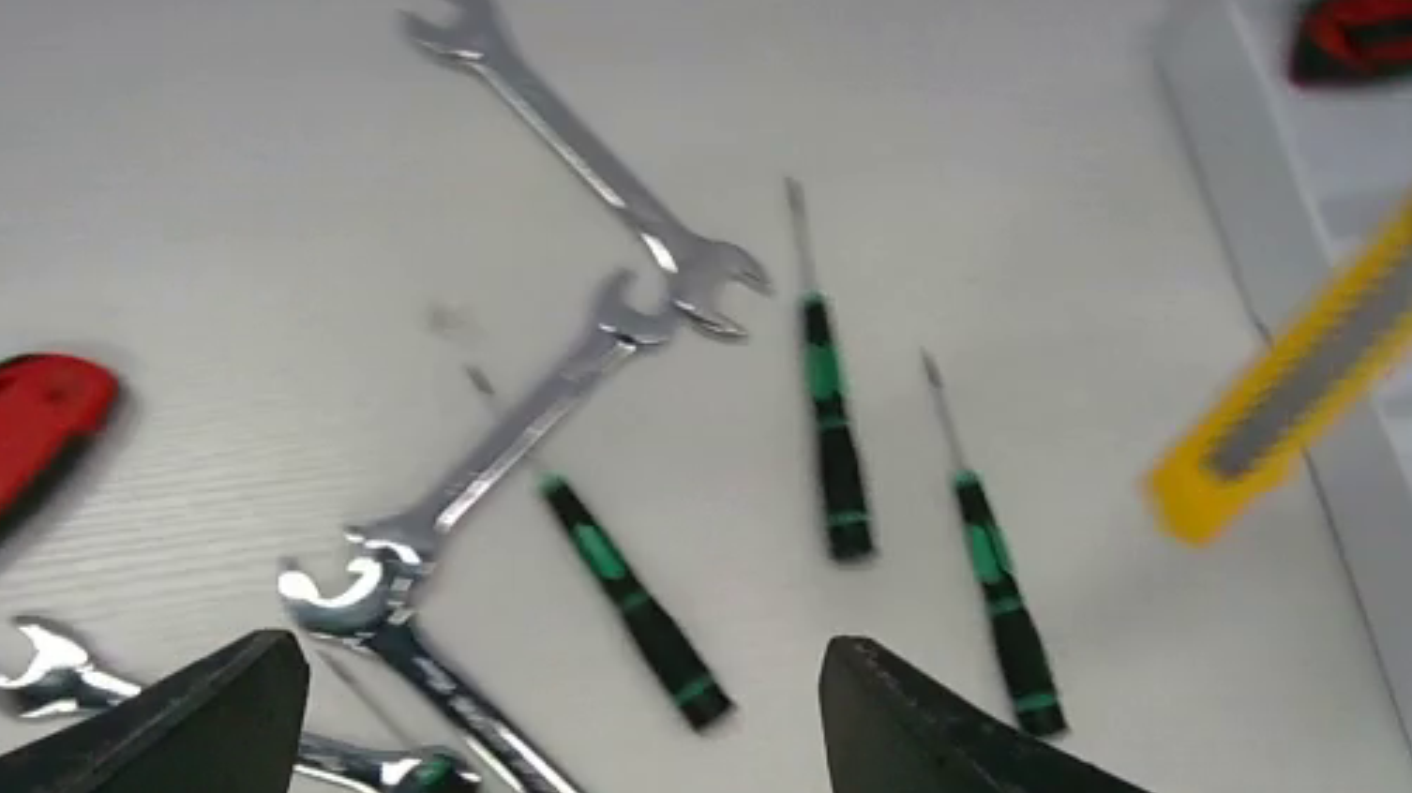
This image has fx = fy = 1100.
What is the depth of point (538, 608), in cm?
36.9
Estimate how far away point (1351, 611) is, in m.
0.424
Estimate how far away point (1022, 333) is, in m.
0.421
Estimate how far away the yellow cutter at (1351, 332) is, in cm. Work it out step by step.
Physical size ≈ 2.2 cm
Edges: (1316, 299), (1387, 367)
Size in the image = √((1387 − 1316)² + (367 − 299)²) = 98 px
Distance = focal length × physical size / size in the image = 1100 × 2.2 / 98 = 24.7 cm
